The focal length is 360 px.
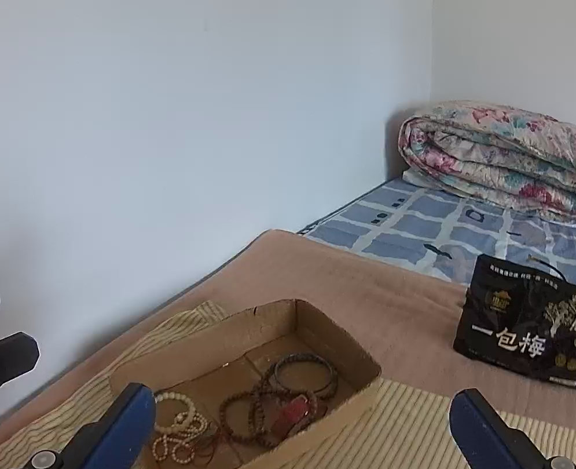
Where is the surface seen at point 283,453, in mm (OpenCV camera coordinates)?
(-5, 200, 283)

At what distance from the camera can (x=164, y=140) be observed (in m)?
0.507

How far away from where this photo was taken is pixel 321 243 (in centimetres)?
72.3

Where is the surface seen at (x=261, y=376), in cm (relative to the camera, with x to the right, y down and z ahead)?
(-3.3, 17.1, 40.6)

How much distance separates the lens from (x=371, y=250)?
0.740 meters

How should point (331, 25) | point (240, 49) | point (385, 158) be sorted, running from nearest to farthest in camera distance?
point (240, 49), point (331, 25), point (385, 158)

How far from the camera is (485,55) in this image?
1.243m

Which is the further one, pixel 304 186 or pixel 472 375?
pixel 304 186

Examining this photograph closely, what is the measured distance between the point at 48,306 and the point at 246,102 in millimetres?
473

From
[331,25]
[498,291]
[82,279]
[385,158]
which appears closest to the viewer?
[498,291]

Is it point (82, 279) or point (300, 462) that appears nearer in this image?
point (300, 462)

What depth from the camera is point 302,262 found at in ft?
2.182

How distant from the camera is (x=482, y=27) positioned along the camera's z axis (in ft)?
3.933

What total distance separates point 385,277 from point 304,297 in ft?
0.521

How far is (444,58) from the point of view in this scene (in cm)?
136.0

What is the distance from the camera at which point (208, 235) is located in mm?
631

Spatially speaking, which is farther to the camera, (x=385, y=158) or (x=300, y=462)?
(x=385, y=158)

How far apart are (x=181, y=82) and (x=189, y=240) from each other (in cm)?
26.5

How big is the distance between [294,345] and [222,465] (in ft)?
0.632

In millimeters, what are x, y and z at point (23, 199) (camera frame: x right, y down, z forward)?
(-324, -55, 349)

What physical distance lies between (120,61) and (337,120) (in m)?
0.603

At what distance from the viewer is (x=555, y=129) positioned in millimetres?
843

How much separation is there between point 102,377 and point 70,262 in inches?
6.37
